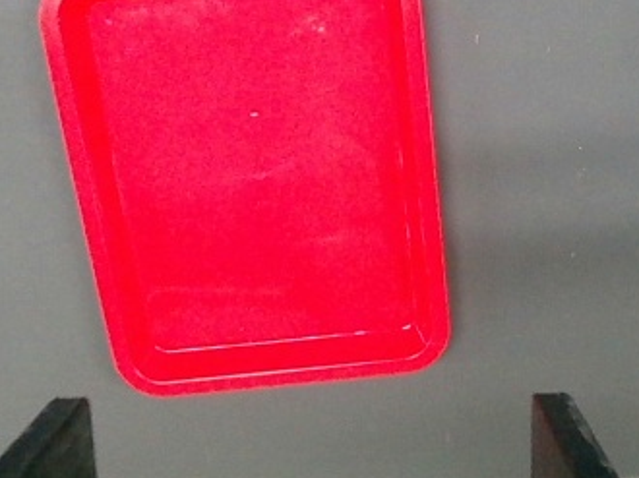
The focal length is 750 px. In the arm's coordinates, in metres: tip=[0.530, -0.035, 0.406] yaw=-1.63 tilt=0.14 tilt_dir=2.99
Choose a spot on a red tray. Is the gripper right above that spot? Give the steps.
Red tray: at (243, 89)
Spot straight below the gripper: (355, 122)
Error right in the picture: about -0.083 m
Error up in the picture: about 0.025 m
Picture right, in the arm's axes = (cos(yaw), sin(yaw)) = (cos(-1.63), sin(-1.63)) = (-0.059, -0.998)
Picture up, in the arm's axes = (-sin(yaw), cos(yaw)) = (0.998, -0.059)
Move = error right * picture right + error up * picture up = -0.083 * (-0.059, -0.998) + 0.025 * (0.998, -0.059) = (0.030, 0.081) m
Target = tip + move = (0.530, -0.035) + (0.030, 0.081) = (0.560, 0.046) m
Distance to move = sqrt(0.030^2 + 0.081^2) = 0.086 m
Lined up (within 0.02 m)? 0.086 >= 0.02, so no
